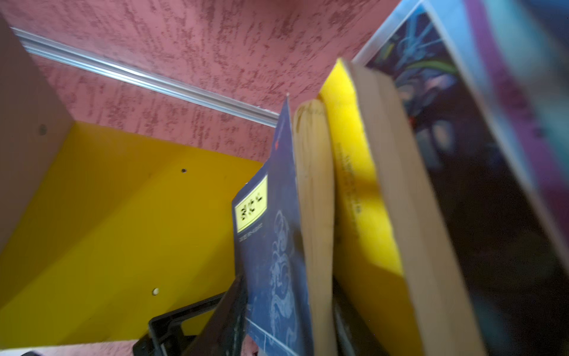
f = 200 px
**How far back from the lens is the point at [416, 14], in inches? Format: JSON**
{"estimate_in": 4.5}

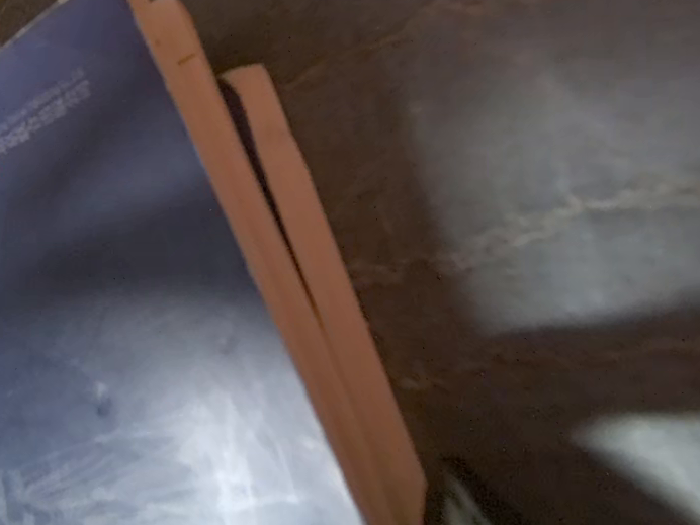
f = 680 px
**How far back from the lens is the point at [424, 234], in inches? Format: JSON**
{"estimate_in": 4.4}

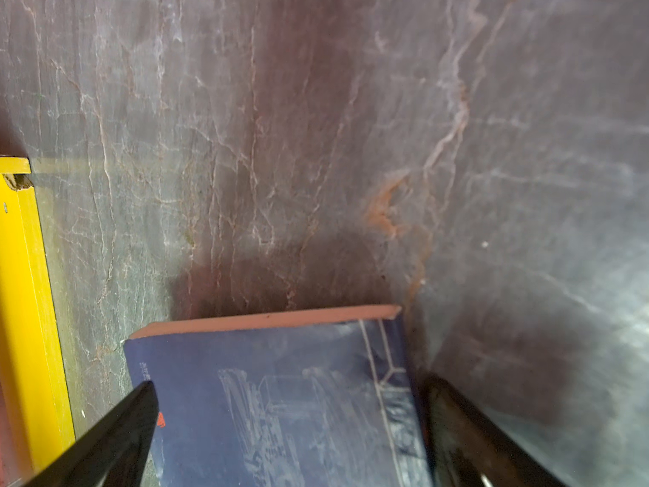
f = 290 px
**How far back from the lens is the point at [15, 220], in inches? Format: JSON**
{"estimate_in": 8.6}

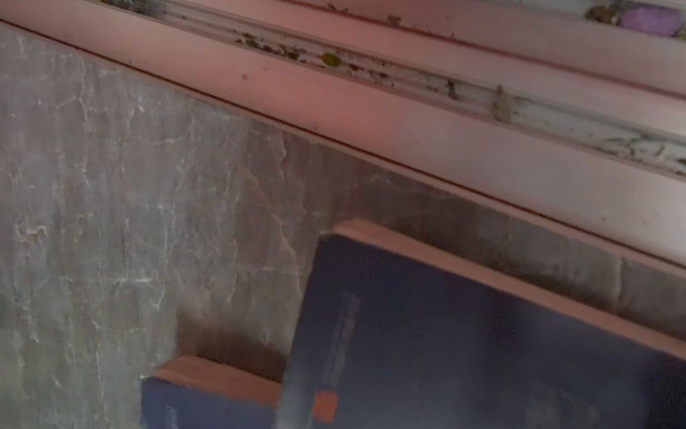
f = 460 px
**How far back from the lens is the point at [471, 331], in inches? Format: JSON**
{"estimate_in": 3.9}

